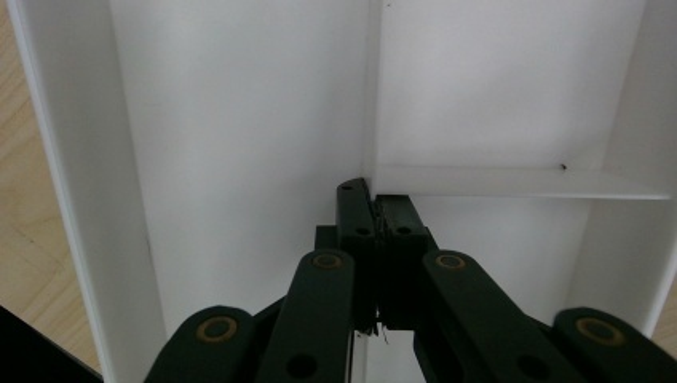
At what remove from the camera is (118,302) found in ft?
0.346

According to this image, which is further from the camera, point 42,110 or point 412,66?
point 412,66

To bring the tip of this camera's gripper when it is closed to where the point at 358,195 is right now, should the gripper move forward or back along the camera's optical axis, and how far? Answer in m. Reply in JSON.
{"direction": "back", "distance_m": 0.024}

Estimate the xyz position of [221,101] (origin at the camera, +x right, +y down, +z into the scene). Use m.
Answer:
(-0.036, -0.027, 0.105)

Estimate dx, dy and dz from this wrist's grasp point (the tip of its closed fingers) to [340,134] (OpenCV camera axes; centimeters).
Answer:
(-0.9, -2.5, -0.5)

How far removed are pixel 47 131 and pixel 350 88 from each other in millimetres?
77

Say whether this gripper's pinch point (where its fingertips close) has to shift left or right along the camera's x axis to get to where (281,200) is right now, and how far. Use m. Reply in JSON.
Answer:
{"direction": "left", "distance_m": 0.028}

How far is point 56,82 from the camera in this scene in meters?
0.082

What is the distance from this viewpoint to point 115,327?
0.343ft

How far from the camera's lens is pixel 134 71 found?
102mm

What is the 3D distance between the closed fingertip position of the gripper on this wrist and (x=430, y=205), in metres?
0.021

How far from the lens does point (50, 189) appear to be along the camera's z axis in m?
0.116

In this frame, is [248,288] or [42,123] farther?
[248,288]

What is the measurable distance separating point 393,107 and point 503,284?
0.077 metres

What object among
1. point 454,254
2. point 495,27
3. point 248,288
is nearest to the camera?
point 454,254

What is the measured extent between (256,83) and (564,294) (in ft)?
0.431

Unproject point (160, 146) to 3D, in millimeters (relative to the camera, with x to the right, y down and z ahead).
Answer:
(-57, -15, 110)

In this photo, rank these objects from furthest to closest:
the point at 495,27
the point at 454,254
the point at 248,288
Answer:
the point at 248,288
the point at 495,27
the point at 454,254

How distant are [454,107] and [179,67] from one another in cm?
8.2

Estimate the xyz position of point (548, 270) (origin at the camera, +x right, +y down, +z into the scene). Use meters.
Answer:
(0.076, 0.028, 0.124)

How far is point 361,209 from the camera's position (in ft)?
0.278

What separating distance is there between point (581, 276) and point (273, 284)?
0.362 ft

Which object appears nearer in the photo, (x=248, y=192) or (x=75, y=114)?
(x=75, y=114)

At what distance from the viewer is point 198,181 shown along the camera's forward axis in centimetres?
11.4

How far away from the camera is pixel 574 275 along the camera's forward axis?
0.124 m

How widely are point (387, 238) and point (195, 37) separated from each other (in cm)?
7.8

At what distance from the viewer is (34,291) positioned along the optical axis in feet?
0.429
